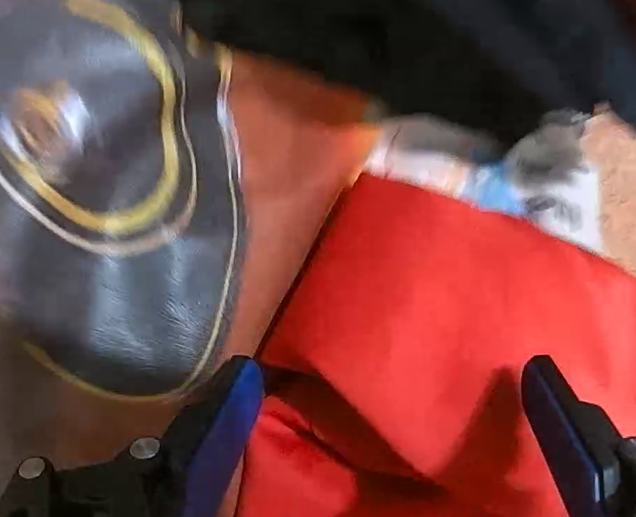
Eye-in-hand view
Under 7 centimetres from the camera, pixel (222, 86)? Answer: no
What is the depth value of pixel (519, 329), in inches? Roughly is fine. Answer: Its depth is about 5 inches.
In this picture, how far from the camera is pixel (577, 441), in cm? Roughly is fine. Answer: The camera is 7 centimetres from pixel (577, 441).
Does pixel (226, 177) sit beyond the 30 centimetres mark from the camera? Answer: no
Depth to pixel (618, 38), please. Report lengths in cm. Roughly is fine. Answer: It's about 13 centimetres away.
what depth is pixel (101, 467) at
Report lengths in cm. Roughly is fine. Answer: Around 7 centimetres.
